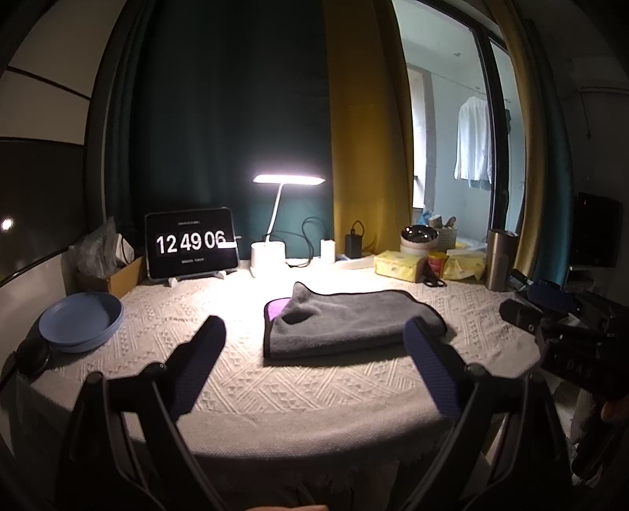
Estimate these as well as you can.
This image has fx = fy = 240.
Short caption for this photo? Folded grey cloth on a lamplit table
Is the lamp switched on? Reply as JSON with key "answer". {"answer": "yes"}
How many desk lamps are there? There is one desk lamp.
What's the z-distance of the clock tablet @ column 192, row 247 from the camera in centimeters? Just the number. 56.9
